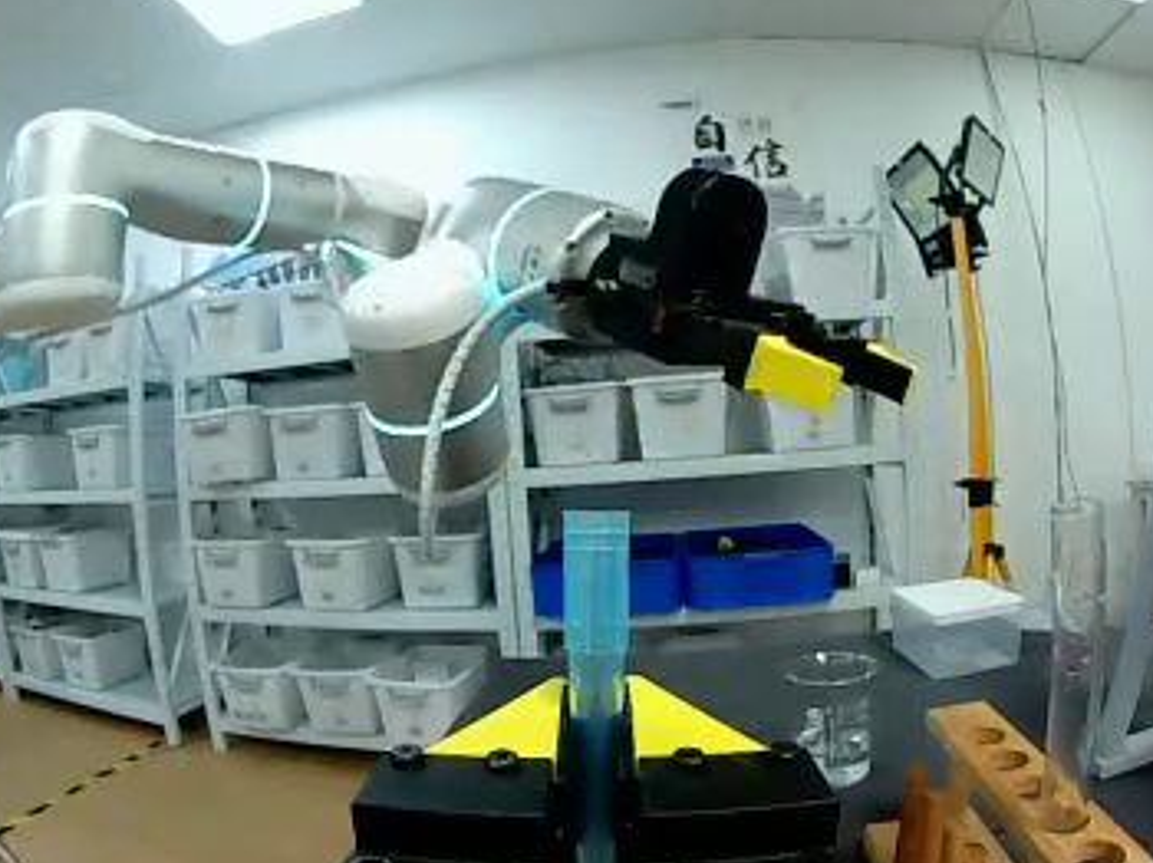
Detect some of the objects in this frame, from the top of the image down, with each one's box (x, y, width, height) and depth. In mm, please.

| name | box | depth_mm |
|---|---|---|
| white storage bin | [771, 227, 109, 93] | 1927 |
| white storage bin | [191, 290, 89, 72] | 2114 |
| white storage bin | [629, 372, 99, 89] | 1933 |
| white storage bin | [524, 382, 99, 86] | 2015 |
| white storage bin | [264, 405, 98, 76] | 2073 |
| white storage bin | [178, 408, 95, 76] | 2001 |
| blue plastic bin | [679, 524, 154, 85] | 1842 |
| white storage bin | [40, 527, 92, 66] | 2223 |
| white storage bin | [392, 534, 99, 75] | 2061 |
| blue plastic bin | [530, 534, 152, 85] | 2084 |
| white storage bin | [287, 537, 108, 76] | 2039 |
| white storage bin | [198, 537, 98, 72] | 2041 |
| white storage bin | [893, 576, 132, 103] | 566 |
| white storage bin | [49, 619, 99, 69] | 2242 |
| white storage bin | [214, 639, 92, 92] | 2029 |
| white storage bin | [369, 646, 119, 98] | 1931 |
| glass beaker | [784, 649, 96, 142] | 399 |

